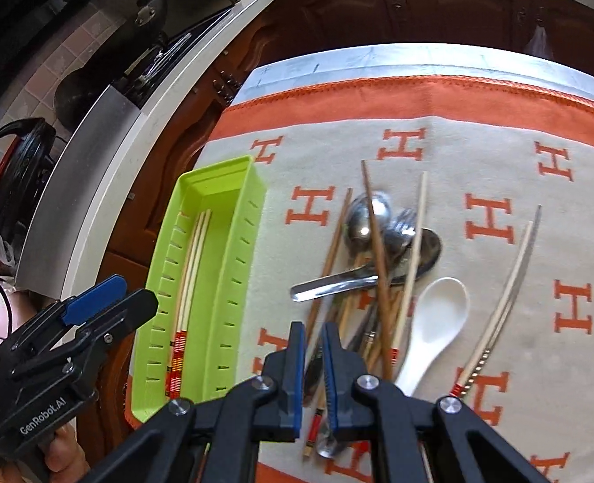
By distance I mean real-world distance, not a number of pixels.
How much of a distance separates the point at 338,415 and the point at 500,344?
0.167 m

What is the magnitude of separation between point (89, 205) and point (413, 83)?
50.0 centimetres

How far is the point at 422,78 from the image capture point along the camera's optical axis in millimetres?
272

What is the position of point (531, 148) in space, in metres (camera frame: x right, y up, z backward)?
(0.238, 0.102, -0.186)

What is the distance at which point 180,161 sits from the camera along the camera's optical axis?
0.455 meters

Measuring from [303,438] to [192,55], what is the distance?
62.6 centimetres

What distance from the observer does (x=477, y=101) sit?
231mm

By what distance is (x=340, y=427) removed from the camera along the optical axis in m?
0.060

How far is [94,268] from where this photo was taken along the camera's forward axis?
0.311m

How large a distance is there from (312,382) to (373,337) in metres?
0.064

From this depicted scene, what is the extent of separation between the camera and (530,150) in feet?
0.613

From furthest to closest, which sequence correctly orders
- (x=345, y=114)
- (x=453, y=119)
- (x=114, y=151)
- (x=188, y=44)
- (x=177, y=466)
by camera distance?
(x=188, y=44)
(x=114, y=151)
(x=345, y=114)
(x=453, y=119)
(x=177, y=466)

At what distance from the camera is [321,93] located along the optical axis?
335mm

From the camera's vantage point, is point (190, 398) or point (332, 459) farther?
point (190, 398)

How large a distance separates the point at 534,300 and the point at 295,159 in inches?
10.99

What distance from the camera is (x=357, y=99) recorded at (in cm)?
30.3

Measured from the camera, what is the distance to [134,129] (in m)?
0.365

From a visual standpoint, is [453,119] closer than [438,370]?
No

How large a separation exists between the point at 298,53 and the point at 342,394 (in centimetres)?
89.9

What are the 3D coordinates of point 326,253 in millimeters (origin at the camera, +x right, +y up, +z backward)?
(27, -10, -241)

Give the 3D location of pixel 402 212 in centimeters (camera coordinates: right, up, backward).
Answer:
(9.1, 2.7, -22.2)

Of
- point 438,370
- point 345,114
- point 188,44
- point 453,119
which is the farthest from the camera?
point 188,44

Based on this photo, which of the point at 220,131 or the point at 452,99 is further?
the point at 220,131
